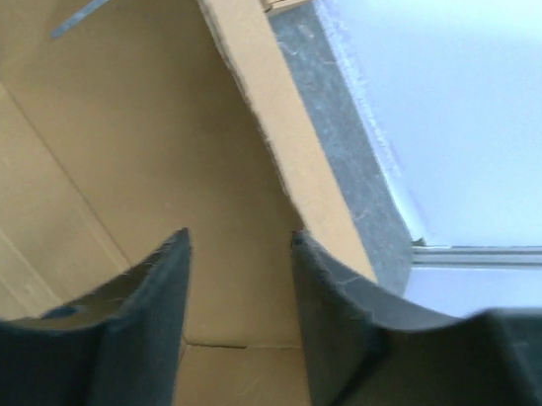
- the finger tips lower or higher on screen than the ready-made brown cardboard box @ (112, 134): lower
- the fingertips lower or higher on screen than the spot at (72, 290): higher
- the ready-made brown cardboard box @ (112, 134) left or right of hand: left
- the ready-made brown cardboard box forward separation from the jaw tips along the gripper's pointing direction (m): 0.089
